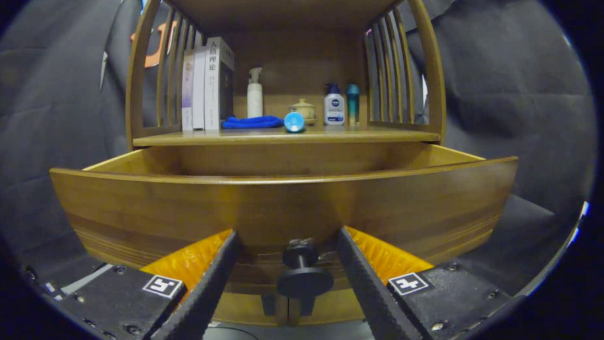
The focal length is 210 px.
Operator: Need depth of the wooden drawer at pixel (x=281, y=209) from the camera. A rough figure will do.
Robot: Roughly 14 centimeters.
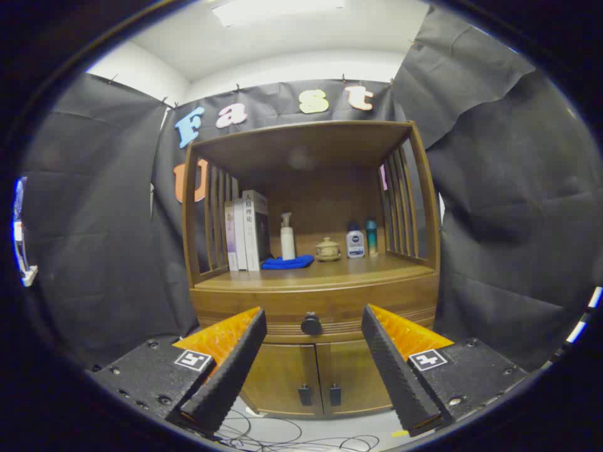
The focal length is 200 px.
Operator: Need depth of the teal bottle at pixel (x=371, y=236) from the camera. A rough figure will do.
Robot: Roughly 68 centimeters.
